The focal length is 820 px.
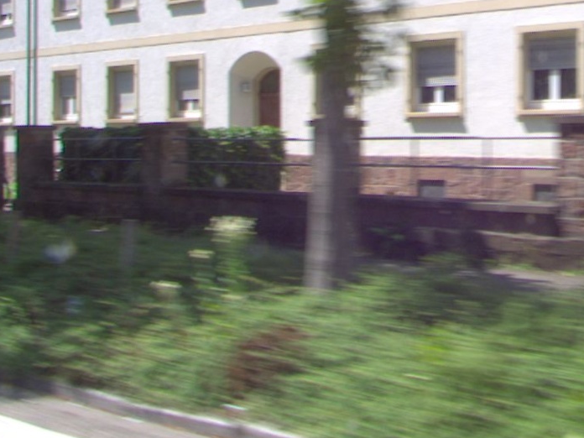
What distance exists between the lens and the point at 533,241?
862 cm

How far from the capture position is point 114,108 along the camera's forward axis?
982 inches

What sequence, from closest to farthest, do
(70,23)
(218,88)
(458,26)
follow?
(458,26) < (218,88) < (70,23)

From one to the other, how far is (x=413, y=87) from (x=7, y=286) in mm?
11828

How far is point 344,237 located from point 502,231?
4.09 meters

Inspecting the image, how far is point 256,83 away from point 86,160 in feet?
23.3

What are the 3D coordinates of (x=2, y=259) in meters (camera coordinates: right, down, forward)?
(-2.29, 0.29, 7.50)

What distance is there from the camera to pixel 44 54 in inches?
1066

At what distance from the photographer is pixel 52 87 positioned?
2683cm

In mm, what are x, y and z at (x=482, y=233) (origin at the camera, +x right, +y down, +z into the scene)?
(2118, 182, 9088)

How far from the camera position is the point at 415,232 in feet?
32.0

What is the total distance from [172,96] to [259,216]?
1198 centimetres

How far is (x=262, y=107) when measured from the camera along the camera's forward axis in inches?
848

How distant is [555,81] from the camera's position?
49.0 ft

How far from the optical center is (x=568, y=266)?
27.4 ft

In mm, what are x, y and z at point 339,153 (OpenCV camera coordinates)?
(307, -402, 5289)

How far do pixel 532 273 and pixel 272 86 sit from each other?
46.6 ft

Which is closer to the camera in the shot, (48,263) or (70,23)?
(48,263)

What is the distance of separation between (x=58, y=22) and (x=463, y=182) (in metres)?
15.3

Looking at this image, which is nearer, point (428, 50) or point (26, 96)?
point (428, 50)

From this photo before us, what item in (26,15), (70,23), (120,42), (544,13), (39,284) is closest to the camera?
(39,284)

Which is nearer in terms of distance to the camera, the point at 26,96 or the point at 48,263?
the point at 48,263

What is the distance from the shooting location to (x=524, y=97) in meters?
15.4
